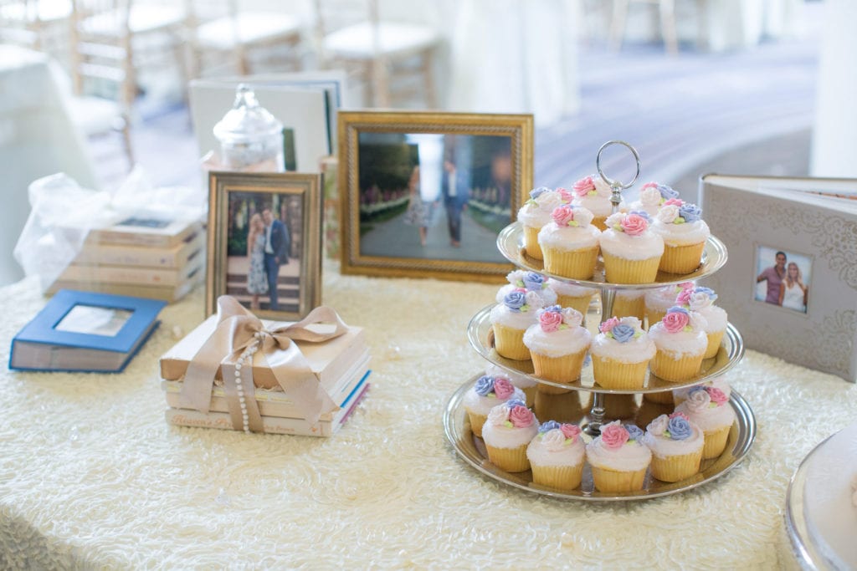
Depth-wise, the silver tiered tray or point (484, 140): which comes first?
the silver tiered tray

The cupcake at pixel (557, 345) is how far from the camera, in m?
1.42 meters

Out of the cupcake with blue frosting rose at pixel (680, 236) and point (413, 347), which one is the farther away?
point (413, 347)

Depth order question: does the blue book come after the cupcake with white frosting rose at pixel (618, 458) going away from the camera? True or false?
true

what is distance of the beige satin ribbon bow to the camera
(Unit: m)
1.55 meters

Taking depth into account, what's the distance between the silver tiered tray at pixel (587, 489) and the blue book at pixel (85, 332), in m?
0.68 meters

